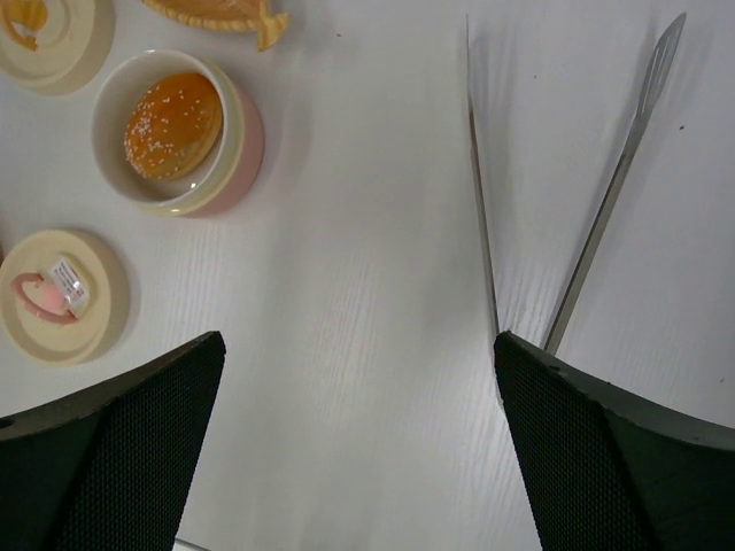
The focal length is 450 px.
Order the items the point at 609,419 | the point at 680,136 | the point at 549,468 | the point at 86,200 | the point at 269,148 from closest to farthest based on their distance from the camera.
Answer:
1. the point at 609,419
2. the point at 549,468
3. the point at 680,136
4. the point at 269,148
5. the point at 86,200

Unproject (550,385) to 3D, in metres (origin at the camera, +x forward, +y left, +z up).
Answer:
(0.108, -0.044, -0.025)

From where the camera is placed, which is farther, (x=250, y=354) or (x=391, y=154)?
(x=250, y=354)

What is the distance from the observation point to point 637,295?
0.972 feet

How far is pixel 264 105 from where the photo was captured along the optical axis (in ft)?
1.133

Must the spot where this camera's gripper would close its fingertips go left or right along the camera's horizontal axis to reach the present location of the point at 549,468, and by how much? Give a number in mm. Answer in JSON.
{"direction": "right", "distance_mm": 48}

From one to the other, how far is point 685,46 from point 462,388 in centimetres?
26.9

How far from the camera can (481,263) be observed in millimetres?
316

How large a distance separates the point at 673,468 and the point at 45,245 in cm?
44.5

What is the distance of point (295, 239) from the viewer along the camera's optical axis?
34.3cm

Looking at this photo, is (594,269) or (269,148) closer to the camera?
(594,269)

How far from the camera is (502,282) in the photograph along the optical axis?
314 mm

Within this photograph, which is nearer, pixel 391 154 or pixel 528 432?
pixel 528 432

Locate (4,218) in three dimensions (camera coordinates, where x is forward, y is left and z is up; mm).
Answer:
(397, 324, 54)

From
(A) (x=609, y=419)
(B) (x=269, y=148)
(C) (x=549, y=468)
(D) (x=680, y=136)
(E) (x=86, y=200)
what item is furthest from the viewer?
(E) (x=86, y=200)

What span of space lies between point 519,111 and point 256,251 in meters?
0.217

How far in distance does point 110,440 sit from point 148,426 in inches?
0.57

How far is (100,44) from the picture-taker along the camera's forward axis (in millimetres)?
363

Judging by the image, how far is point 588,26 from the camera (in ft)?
0.979

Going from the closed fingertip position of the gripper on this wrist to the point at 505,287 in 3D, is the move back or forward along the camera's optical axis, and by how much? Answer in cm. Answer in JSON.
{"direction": "forward", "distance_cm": 16.4}

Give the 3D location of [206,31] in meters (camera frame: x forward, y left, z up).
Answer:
(0.353, 0.128, 0.196)

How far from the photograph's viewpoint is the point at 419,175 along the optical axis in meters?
0.323

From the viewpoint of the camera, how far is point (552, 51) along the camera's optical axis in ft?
0.994

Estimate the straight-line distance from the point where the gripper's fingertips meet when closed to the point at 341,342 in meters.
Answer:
0.192

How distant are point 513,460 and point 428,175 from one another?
211 millimetres

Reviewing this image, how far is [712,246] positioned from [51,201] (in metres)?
0.509

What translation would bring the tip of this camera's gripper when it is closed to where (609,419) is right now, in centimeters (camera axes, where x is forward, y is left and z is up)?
(-6.7, -4.8, -0.6)
